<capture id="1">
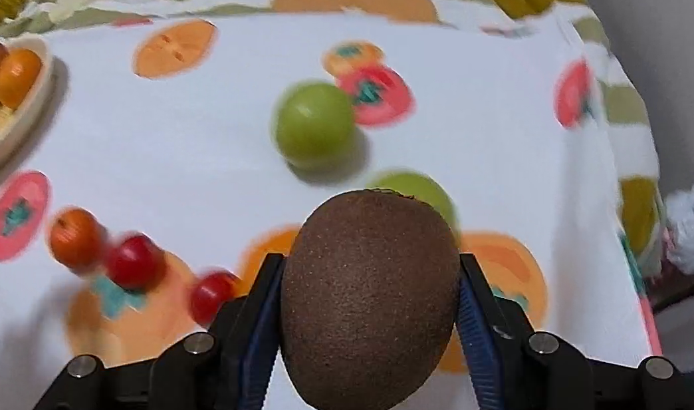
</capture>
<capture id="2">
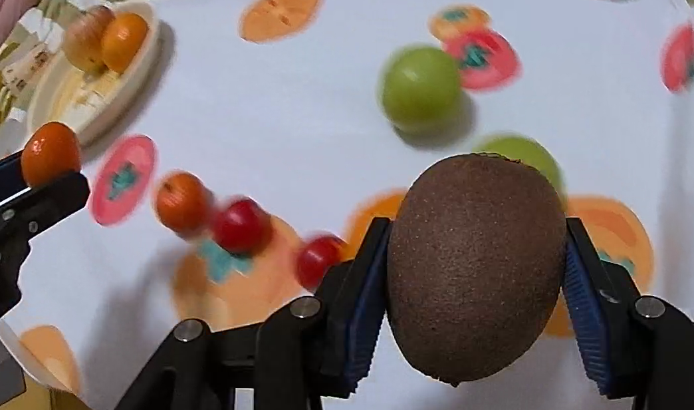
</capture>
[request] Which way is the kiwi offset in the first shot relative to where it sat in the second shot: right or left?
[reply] left
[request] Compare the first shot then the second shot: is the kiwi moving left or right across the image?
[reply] right
